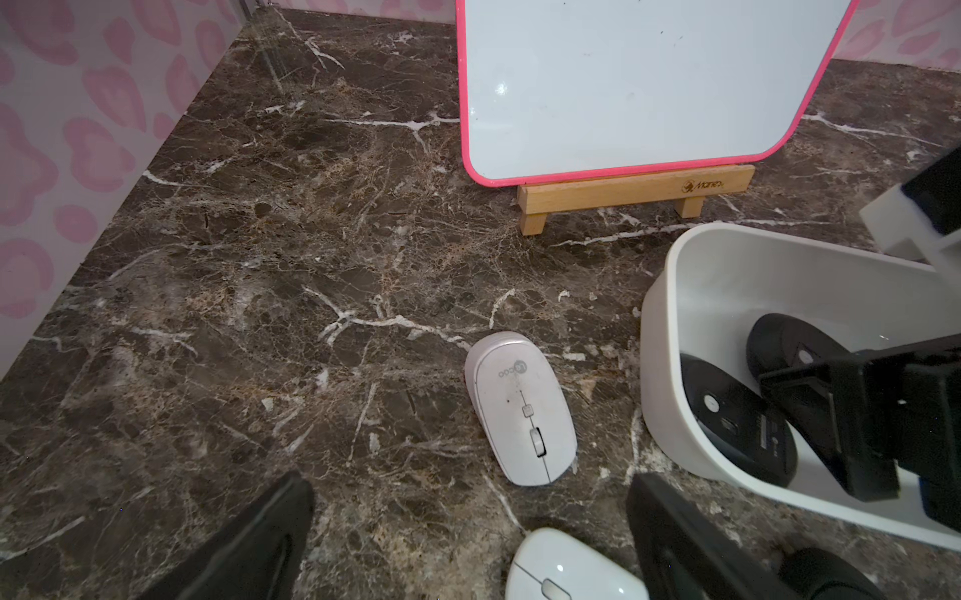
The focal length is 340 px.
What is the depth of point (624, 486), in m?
0.23
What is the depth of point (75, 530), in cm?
20.4
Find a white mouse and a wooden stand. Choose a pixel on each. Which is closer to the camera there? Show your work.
White mouse: pixel (518, 401), depth ≈ 21.7 cm
Wooden stand: pixel (685, 186), depth ≈ 26.7 cm
Comparison: 21.7 < 26.7
Closer: white mouse
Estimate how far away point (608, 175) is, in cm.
27.5
